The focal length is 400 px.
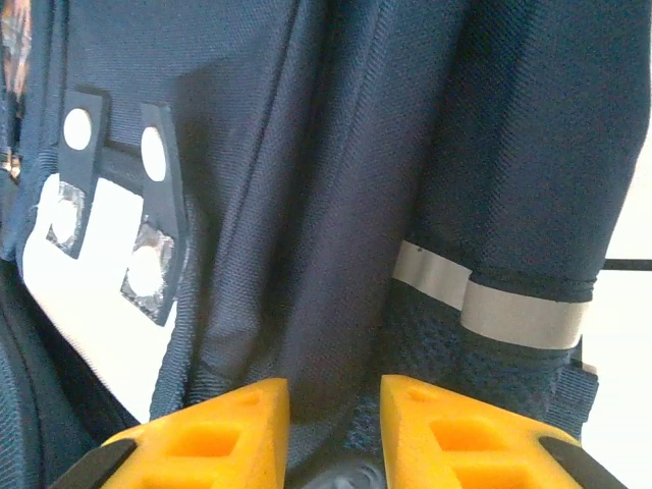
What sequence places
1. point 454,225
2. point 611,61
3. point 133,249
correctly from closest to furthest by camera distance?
point 611,61 → point 454,225 → point 133,249

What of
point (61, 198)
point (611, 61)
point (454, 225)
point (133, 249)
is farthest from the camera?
point (61, 198)

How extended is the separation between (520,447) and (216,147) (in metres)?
0.093

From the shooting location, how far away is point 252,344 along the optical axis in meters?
0.100

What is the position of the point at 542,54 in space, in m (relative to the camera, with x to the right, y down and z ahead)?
(0.042, -0.038, 0.077)

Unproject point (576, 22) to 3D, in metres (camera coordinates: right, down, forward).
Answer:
(0.046, -0.042, 0.074)

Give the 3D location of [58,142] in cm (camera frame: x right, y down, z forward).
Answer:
(-10.3, -4.1, 15.4)

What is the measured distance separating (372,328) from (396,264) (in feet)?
0.057

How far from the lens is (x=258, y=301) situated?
0.319 ft

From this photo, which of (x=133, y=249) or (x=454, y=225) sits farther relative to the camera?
(x=133, y=249)

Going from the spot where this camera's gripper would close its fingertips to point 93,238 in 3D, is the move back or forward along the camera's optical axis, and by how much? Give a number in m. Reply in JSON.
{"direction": "forward", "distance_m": 0.044}

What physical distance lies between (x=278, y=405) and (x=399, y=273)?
0.044 m

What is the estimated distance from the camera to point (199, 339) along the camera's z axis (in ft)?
0.332

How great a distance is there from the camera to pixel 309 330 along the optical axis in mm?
94

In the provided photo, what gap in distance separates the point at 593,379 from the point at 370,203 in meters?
0.112

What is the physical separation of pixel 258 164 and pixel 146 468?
6.4cm

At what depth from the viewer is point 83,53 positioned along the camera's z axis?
0.148m

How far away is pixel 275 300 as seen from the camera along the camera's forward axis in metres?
0.101

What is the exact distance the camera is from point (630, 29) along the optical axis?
72 mm

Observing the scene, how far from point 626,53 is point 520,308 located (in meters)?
0.051

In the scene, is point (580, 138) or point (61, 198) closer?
point (580, 138)

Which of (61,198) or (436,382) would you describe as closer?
(436,382)

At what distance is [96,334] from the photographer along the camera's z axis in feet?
0.440

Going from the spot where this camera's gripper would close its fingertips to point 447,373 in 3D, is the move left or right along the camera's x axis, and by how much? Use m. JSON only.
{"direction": "right", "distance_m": 0.026}

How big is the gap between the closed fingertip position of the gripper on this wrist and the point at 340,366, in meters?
0.007

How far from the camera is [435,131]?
9.2cm

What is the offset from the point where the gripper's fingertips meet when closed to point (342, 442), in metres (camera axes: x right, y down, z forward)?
(0.002, 0.015, 0.008)
